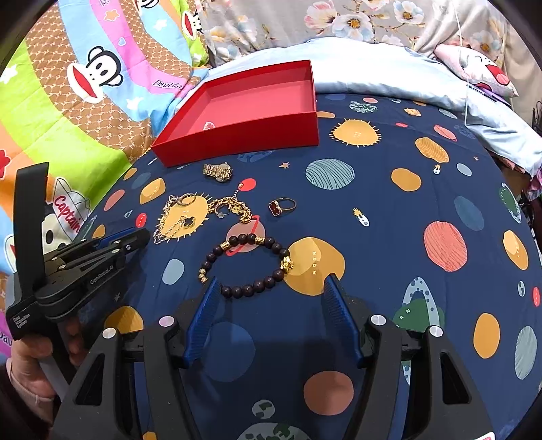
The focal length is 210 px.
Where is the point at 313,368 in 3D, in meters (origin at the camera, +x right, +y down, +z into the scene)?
(0.025, 0.084, 0.104)

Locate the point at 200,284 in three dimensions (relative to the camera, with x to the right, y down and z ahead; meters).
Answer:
(-0.057, 0.045, 0.156)

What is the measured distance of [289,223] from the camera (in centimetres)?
17.6

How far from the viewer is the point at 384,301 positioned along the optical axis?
4.63 inches

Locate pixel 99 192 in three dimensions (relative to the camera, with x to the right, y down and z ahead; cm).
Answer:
(-34.7, -7.1, 31.0)

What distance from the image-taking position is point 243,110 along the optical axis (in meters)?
0.333

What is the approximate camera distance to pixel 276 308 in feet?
0.439

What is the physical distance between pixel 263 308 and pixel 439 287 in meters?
0.128

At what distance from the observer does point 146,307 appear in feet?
0.493

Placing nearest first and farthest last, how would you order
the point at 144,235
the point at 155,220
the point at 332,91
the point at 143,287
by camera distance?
the point at 143,287
the point at 144,235
the point at 155,220
the point at 332,91

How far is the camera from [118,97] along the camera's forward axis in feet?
1.263

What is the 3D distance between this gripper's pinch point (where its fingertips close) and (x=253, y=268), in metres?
0.032

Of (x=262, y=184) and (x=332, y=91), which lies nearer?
(x=262, y=184)

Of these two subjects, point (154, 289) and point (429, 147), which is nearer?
point (154, 289)

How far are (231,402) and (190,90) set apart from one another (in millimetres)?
739

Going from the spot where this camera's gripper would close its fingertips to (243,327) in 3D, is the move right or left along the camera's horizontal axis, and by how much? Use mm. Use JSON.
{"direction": "left", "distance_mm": 20}

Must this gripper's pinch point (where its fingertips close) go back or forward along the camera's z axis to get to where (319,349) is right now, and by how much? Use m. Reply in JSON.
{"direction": "back", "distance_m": 0.019}

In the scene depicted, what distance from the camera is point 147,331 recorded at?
64mm

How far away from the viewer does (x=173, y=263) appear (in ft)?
0.573

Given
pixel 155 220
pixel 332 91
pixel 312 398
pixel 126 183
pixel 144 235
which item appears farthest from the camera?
pixel 332 91

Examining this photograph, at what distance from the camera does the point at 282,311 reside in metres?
0.132

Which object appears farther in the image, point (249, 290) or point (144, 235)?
point (144, 235)

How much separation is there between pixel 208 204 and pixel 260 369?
16.7cm

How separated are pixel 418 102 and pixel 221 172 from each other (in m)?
0.434

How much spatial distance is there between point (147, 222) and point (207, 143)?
0.413ft

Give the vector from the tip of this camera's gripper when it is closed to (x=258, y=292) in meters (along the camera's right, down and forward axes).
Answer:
(-0.011, 0.009, 0.013)

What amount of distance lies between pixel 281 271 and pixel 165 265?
0.360 ft
